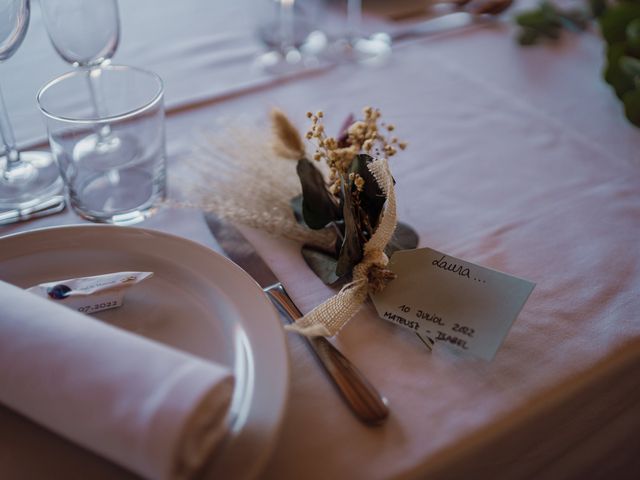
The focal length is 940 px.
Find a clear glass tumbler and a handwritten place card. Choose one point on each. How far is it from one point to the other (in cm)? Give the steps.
Clear glass tumbler: at (98, 135), depth ≈ 68.6 cm
Handwritten place card: at (451, 300), depth ≈ 58.6 cm
Difference in the image plane ≈ 26.8 cm
Depth difference = 68.6 - 58.6 = 10.0 cm
Distance = sqrt(difference in the image plane^2 + depth difference^2) = sqrt(26.8^2 + 10.0^2) = 28.6 cm
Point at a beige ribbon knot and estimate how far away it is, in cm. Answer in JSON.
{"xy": [361, 271], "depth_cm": 60.2}
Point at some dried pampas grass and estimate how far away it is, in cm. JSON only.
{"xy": [250, 179], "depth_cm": 71.0}
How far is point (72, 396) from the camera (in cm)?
49.2
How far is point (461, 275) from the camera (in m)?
0.596
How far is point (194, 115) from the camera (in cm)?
82.1
